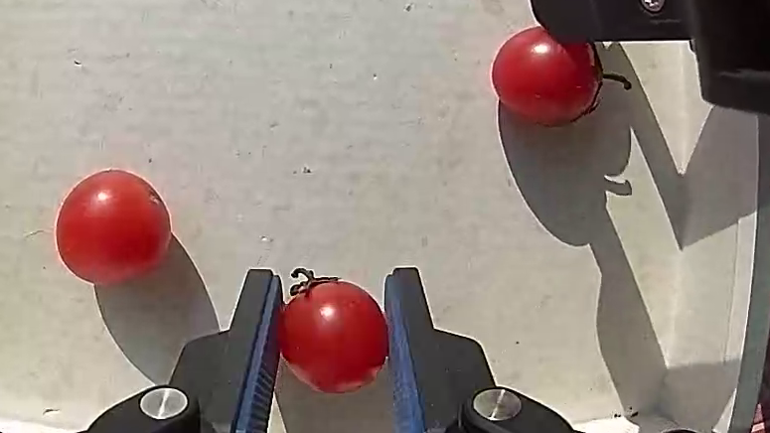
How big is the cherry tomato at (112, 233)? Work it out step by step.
Real span ≈ 2.1 cm
Edges: (93, 174), (128, 279)
Span in pixels = √((128 - 93)² + (279 - 174)²) = 111 px
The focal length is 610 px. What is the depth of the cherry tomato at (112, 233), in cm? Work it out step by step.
Distance from the camera = focal length · real span / span in pixels = 610 · 2.1 / 111 = 11.5 cm
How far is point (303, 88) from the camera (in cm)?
13.2
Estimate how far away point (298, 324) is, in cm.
11.2
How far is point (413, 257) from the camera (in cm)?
13.3
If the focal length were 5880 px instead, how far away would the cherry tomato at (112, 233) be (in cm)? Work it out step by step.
Distance from the camera = focal length · real span / span in pixels = 5880 · 2.1 / 111 = 111.2 cm
